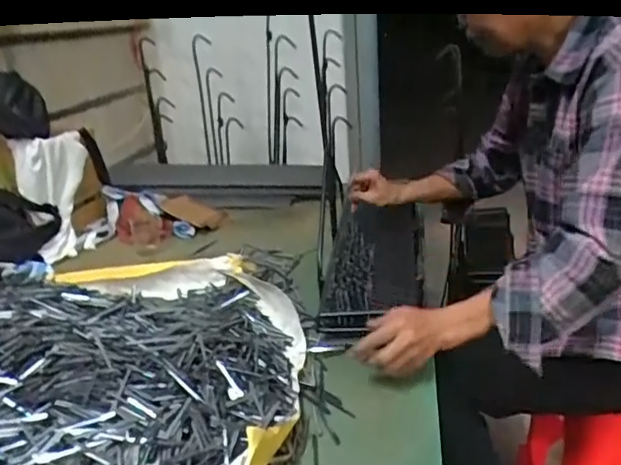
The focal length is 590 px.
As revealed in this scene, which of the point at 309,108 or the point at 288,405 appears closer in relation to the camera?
the point at 288,405

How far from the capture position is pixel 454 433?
99.5cm

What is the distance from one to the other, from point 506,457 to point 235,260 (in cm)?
59.5

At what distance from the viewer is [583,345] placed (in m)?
0.831

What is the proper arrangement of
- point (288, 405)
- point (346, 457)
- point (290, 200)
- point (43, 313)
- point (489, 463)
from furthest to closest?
point (290, 200) → point (489, 463) → point (43, 313) → point (288, 405) → point (346, 457)

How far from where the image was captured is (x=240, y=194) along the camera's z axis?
158.9 centimetres

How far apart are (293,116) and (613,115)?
1.540 metres

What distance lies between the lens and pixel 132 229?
1376mm

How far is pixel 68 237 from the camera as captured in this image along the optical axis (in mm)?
1332

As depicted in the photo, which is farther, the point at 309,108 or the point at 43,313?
the point at 309,108

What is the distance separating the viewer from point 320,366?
82.7 centimetres

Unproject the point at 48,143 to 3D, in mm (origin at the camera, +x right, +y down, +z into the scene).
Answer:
(-562, -191, 1278)

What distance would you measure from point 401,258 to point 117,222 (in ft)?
2.303

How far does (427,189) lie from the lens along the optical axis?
1250 millimetres

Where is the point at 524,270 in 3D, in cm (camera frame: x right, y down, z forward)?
(27.8, 4.9, 75.4)

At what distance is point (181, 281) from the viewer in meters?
1.089

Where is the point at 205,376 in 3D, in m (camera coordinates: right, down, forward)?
(-0.129, 0.177, 0.725)

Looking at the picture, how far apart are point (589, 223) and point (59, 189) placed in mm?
1080

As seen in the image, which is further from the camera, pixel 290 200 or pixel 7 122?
pixel 290 200

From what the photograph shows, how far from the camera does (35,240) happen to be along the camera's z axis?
1.308 m

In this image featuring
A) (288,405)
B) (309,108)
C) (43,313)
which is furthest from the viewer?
(309,108)

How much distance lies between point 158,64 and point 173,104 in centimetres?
14.9

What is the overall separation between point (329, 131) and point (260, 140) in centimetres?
30.4
